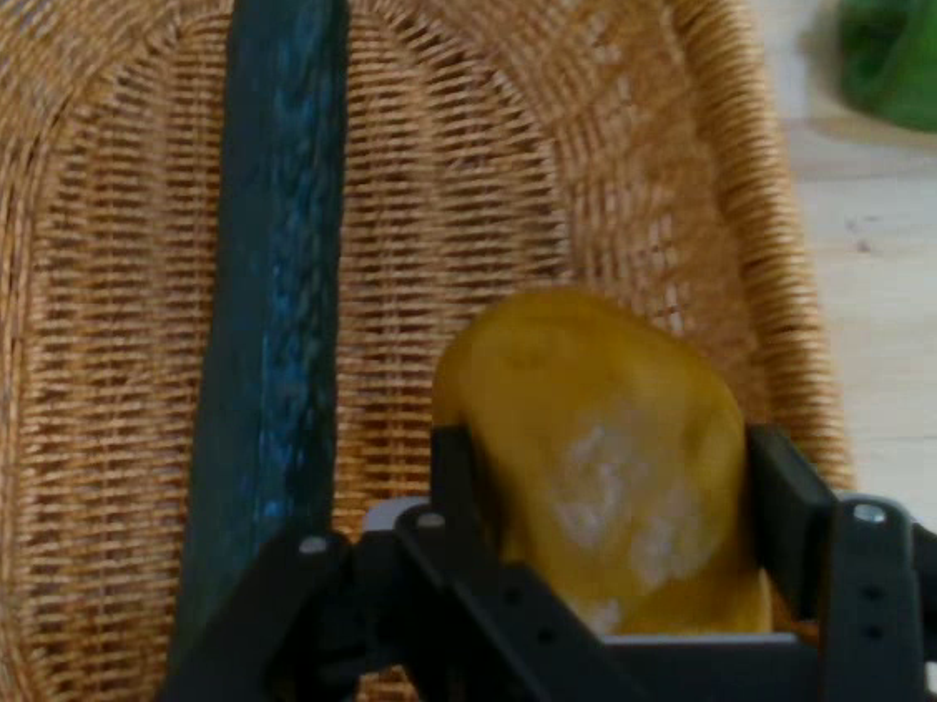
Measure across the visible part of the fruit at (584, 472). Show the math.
Real size ≈ 4.3 cm
Edges: (494, 487), (745, 446)
Size in pixels = √((745 − 494)² + (487 − 446)²) = 254 px
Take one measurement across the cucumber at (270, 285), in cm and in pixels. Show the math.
Real size ≈ 3.4 cm
Edges: (216, 281), (337, 292)
Size in pixels = √((337 − 216)² + (292 − 281)²) = 121 px
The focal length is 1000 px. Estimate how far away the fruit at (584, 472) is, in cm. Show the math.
Depth = focal length × real size / size in pixels = 1000 × 4.3 / 254 = 16.9 cm
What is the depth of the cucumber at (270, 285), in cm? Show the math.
Depth = focal length × real size / size in pixels = 1000 × 3.4 / 121 = 28.1 cm
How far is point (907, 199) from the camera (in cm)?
34.8
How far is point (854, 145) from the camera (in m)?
0.355
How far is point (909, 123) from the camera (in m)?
0.341
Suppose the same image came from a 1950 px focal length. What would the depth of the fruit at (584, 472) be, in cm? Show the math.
Depth = focal length × real size / size in pixels = 1950 × 4.3 / 254 = 33.0 cm
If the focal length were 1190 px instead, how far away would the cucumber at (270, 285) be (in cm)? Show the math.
Depth = focal length × real size / size in pixels = 1190 × 3.4 / 121 = 33.4 cm
